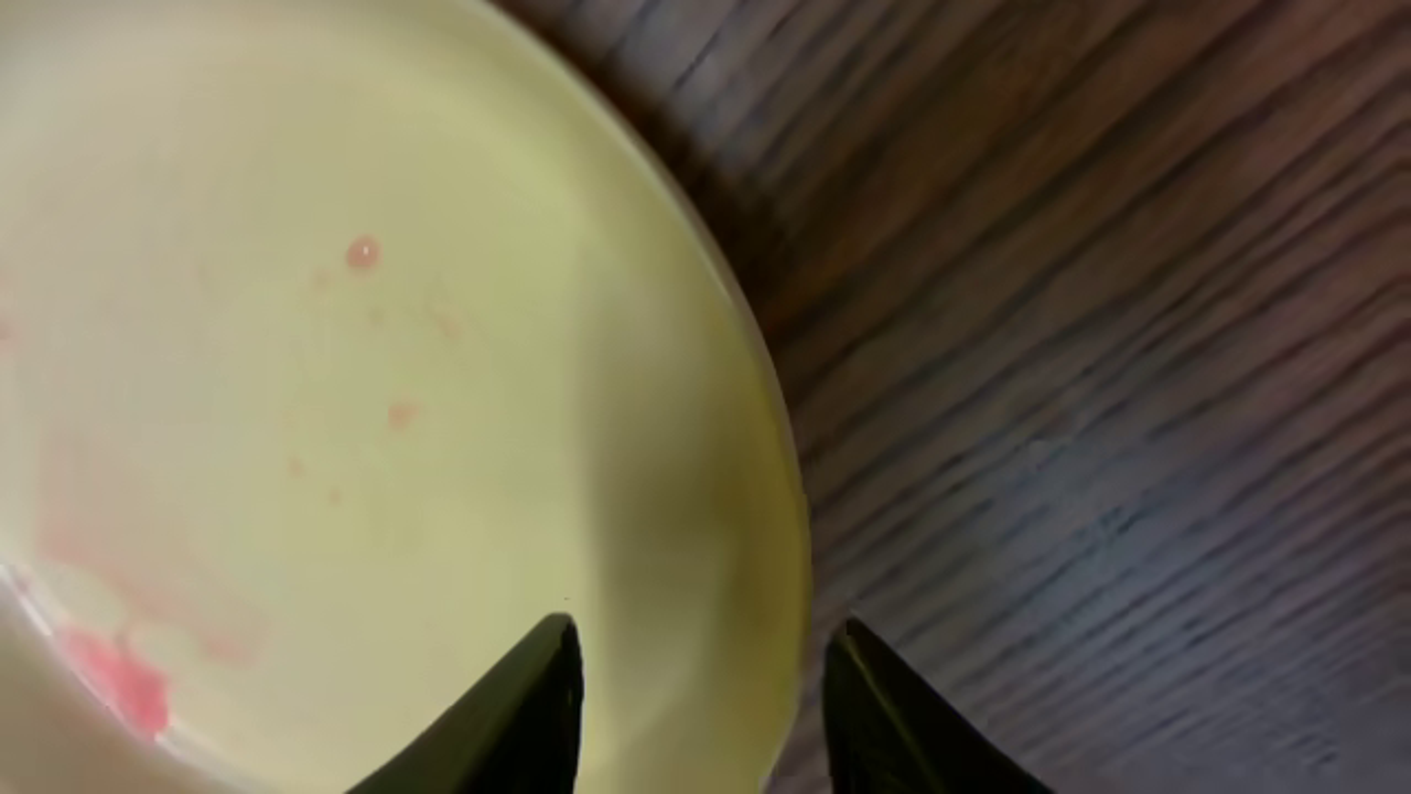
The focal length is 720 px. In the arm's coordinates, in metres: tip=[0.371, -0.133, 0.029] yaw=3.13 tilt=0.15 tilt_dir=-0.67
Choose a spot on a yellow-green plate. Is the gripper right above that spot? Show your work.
Yellow-green plate: at (331, 331)
Spot straight below the gripper: (718, 548)
Error right in the picture ≈ -0.066 m
Error up in the picture ≈ 0.034 m
Picture right, in the arm's axes = (cos(yaw), sin(yaw)) = (cos(3.13), sin(3.13)) = (-1.000, 0.012)
Picture up, in the arm's axes = (-sin(yaw), cos(yaw)) = (-0.012, -1.000)
Move = error right * picture right + error up * picture up = -0.066 * (-1.000, 0.012) + 0.034 * (-0.012, -1.000) = (0.066, -0.035) m
New position = tip + move = (0.371, -0.133) + (0.066, -0.035) = (0.437, -0.168) m
Distance to move = sqrt(0.066^2 + (-0.035)^2) = 0.075 m
Lined up (within 0.02 m)? 0.075 >= 0.02, so no
